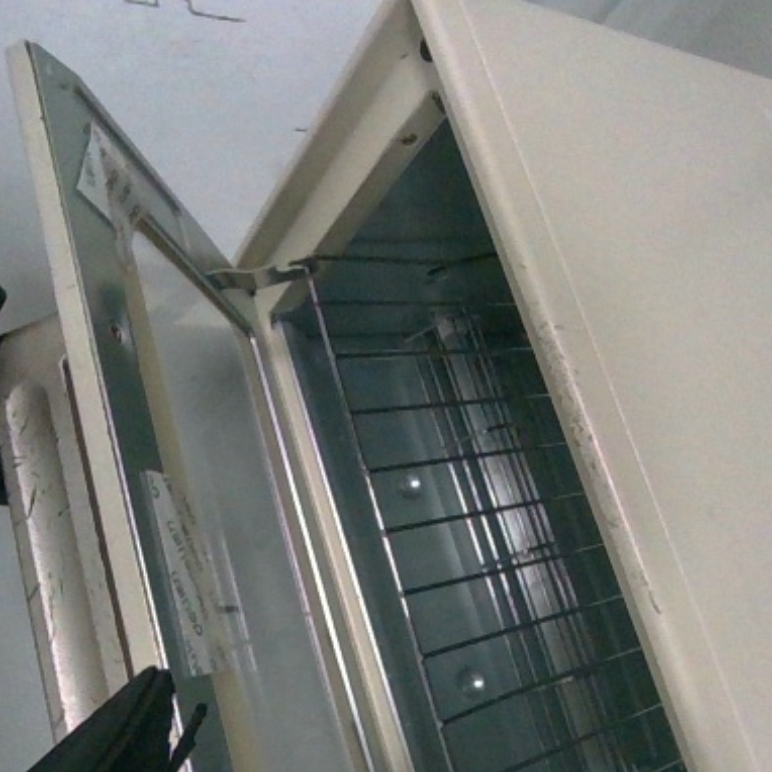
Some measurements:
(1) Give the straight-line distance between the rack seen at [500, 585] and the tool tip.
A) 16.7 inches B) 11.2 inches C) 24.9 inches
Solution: B) 11.2 inches
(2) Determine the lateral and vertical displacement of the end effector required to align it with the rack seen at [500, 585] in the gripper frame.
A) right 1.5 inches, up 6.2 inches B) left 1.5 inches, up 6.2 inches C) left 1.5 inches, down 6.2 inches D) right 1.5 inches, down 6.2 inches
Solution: D) right 1.5 inches, down 6.2 inches
